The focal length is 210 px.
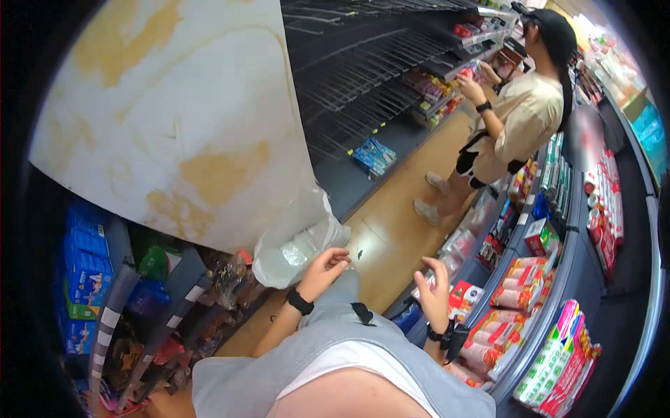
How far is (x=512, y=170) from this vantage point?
2.599ft

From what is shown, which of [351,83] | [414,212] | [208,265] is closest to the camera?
[351,83]

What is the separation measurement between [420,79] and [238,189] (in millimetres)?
1564

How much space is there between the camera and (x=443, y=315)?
0.34 m

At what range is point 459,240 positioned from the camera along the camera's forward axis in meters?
1.26

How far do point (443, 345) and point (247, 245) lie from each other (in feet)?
2.56

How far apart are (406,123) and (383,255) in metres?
1.09

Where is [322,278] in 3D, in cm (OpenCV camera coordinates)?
(-5.0, 10.9, 39.0)

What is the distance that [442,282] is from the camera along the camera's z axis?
354 millimetres

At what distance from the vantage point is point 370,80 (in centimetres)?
61.1

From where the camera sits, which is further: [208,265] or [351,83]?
[208,265]

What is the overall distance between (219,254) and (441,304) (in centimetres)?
82.9

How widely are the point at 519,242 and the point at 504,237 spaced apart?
37.0 centimetres

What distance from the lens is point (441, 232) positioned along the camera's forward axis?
4.925 ft

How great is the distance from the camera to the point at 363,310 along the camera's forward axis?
47.9 centimetres

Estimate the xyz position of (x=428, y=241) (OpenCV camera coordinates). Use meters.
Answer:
(0.567, 0.150, 1.450)

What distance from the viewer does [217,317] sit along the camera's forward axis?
1.00 m

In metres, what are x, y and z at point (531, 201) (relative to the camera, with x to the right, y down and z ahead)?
(0.854, -0.090, 0.731)

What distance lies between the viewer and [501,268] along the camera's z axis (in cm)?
63.2

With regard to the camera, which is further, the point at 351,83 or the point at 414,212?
the point at 414,212

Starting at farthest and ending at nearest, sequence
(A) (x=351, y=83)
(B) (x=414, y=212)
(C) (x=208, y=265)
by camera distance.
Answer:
(B) (x=414, y=212) > (C) (x=208, y=265) > (A) (x=351, y=83)

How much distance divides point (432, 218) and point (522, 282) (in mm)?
999
